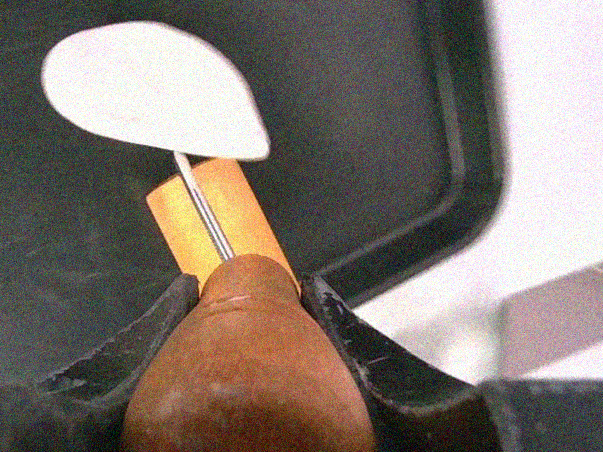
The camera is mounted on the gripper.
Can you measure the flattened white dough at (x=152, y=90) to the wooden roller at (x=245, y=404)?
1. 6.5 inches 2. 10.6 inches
1
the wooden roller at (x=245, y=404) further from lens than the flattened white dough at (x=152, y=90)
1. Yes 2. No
2
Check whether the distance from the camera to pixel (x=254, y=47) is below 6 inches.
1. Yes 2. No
2
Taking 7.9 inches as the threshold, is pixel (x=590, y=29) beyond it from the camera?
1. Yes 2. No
1
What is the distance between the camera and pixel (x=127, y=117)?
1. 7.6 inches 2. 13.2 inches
1
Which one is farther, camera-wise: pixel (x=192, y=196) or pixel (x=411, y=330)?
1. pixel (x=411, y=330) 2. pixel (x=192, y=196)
1
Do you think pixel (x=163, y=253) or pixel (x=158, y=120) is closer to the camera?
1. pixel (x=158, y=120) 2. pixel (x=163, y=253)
1
